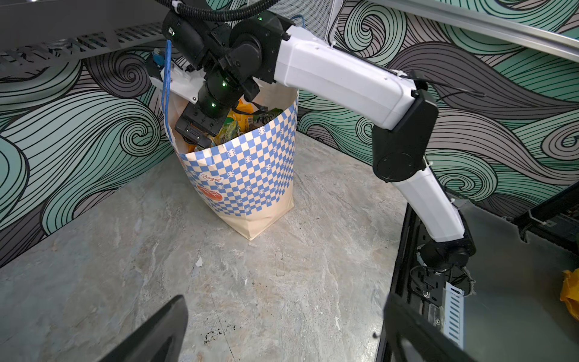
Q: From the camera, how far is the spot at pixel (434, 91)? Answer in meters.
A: About 0.574 meters
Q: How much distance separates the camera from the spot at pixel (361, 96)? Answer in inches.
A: About 10.0 inches
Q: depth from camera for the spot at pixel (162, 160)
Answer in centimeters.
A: About 62.6 centimeters
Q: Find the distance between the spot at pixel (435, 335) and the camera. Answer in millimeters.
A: About 67 millimeters
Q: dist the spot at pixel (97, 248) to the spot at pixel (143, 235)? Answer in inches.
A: About 3.5 inches
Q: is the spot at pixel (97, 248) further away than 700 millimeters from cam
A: No
